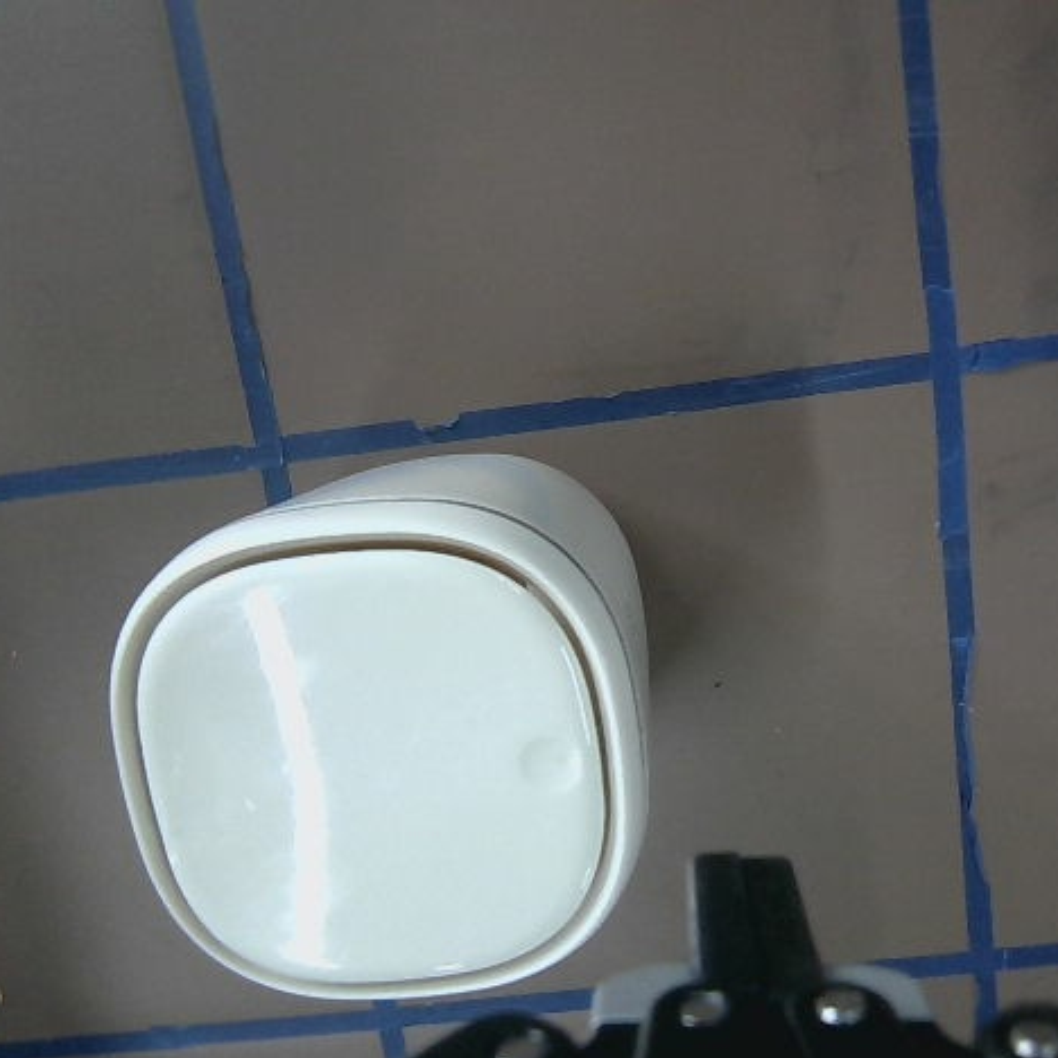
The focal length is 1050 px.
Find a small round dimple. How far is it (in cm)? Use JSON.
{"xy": [550, 762], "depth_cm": 25.6}
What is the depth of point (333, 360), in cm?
37.0
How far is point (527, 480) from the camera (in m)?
0.326
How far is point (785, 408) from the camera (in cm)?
37.1
